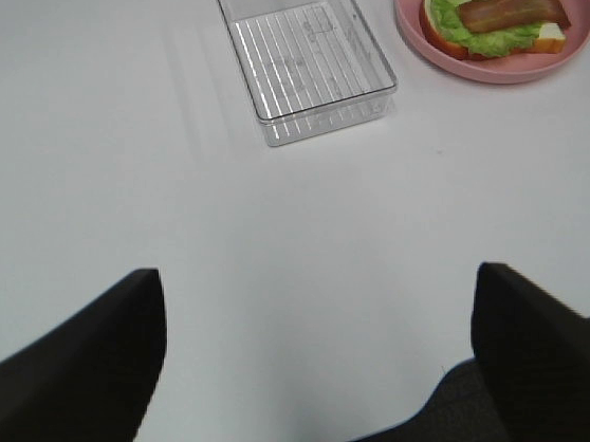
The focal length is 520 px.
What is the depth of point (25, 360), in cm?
8.0
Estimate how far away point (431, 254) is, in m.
0.436
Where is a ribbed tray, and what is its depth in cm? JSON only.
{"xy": [303, 51], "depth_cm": 55.6}
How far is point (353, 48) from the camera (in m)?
0.555
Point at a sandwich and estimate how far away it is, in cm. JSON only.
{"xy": [494, 17], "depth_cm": 53.6}
